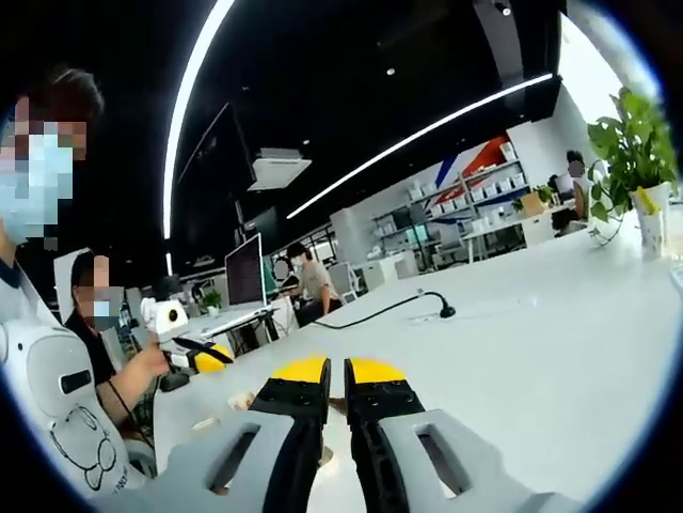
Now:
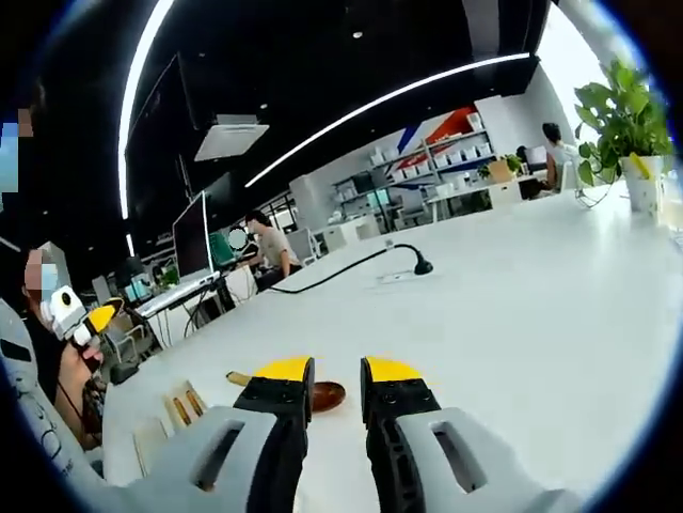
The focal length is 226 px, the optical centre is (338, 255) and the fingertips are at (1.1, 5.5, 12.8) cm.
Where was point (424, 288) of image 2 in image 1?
[448, 328]
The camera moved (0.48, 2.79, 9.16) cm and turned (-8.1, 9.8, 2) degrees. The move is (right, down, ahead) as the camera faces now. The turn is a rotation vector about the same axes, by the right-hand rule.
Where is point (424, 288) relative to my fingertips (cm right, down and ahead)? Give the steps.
In image 1: (448, 328)
Lens distortion: too large to triangulate
Estimated depth ≈ 34.4 cm
Right of the camera ≈ 13.8 cm
Down from the camera ≈ 5.2 cm
From the fingertips = (right, down, depth) - fingertips = (13.8, 5.2, 34.4) - (1.1, 5.5, 12.8) = (12.7, -0.3, 21.6) cm
Between the fingers? no
